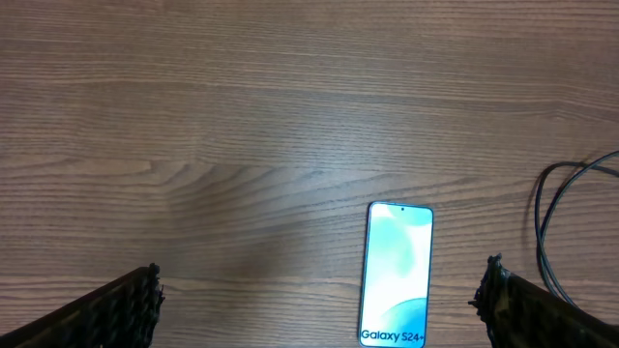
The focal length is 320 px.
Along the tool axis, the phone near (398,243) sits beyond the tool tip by 211 millimeters.
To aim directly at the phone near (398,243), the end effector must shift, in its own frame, down.
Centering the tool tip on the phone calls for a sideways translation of 99 millimeters right.
